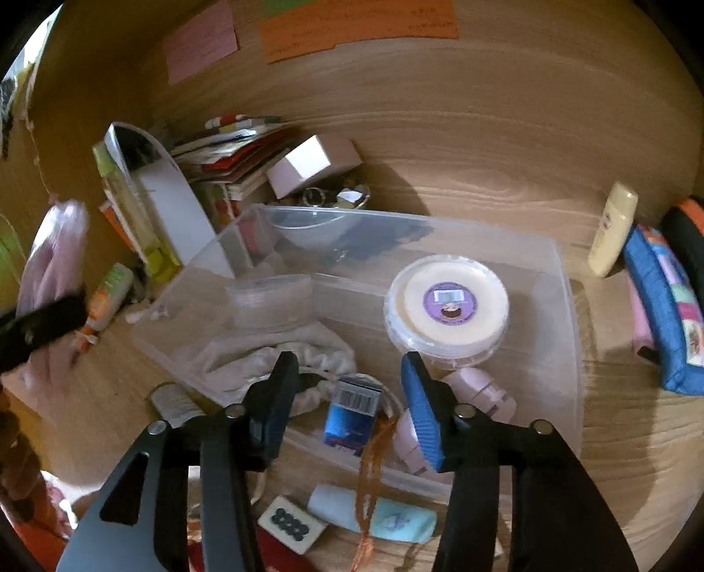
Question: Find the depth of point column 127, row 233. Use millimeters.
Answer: I'd estimate 256 mm.

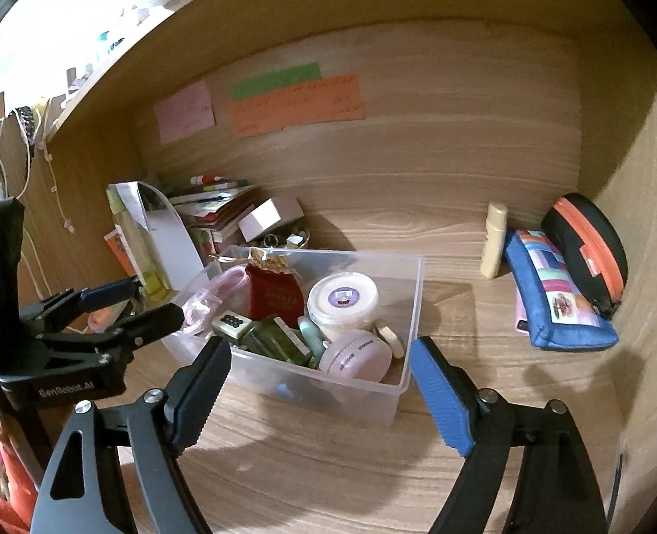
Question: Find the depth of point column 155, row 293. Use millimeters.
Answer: I'd estimate 411 mm.

